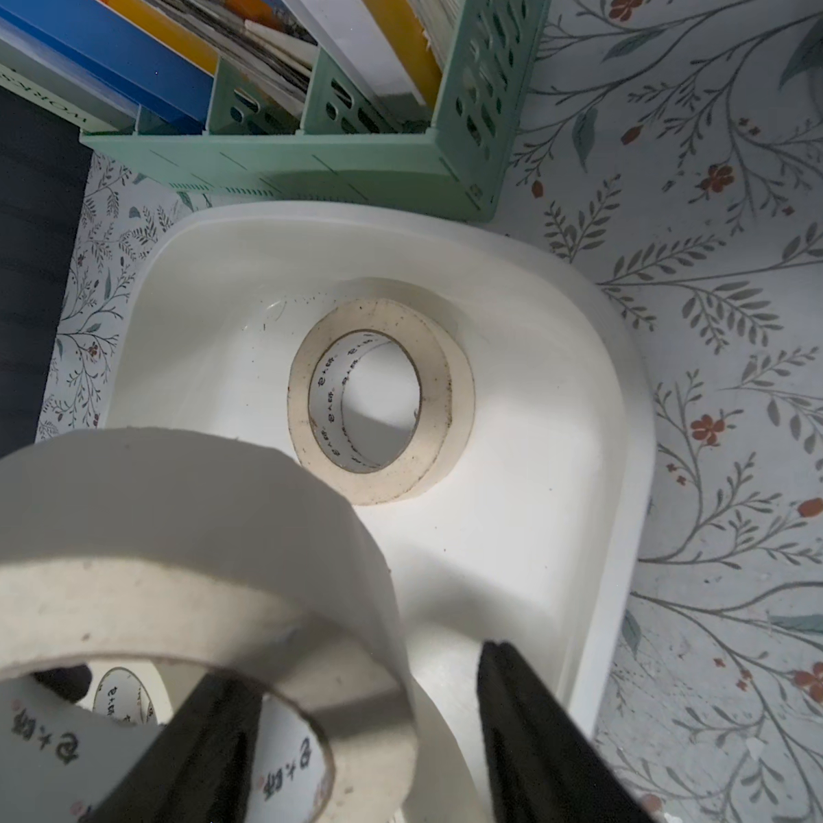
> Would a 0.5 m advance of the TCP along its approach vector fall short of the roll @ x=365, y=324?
no
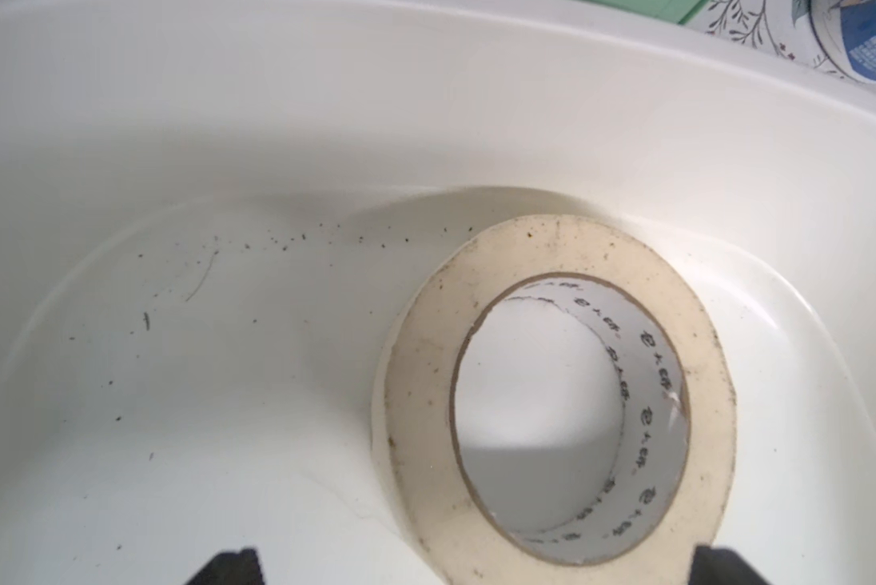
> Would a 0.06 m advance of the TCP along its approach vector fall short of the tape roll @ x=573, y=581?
no
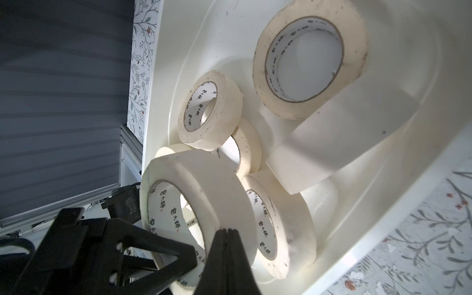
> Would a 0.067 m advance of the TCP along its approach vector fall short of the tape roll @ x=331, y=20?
yes
